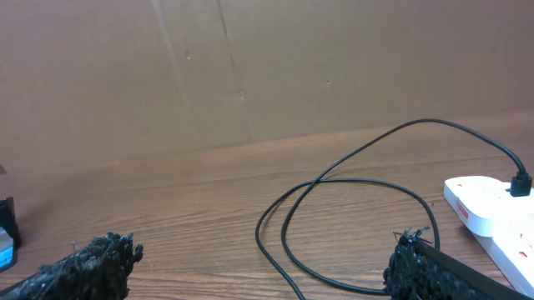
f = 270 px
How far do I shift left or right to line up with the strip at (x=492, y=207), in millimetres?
right by 219 millimetres
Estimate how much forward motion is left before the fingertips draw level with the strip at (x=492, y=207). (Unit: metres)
around 0.141 metres
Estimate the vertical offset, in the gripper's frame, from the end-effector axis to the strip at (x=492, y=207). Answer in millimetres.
down by 88 millimetres
